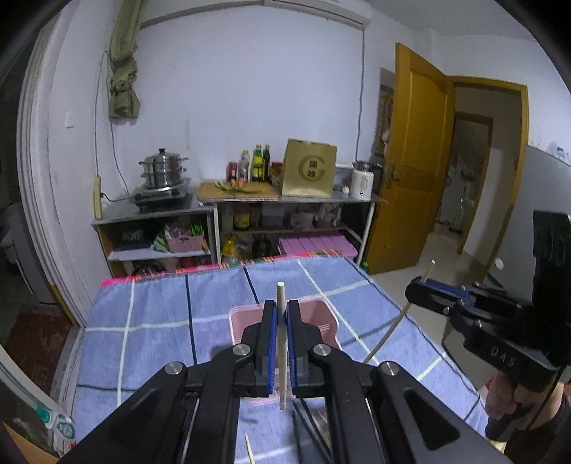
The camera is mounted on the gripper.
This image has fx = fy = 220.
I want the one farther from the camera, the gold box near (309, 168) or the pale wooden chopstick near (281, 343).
The gold box
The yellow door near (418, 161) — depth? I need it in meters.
1.371 meters
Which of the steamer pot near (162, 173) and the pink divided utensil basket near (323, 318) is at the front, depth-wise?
The pink divided utensil basket
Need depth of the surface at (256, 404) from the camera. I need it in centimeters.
29.1 centimeters
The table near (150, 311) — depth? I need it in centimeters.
43.2 centimeters
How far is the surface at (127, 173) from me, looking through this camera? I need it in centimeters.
122.5 centimeters
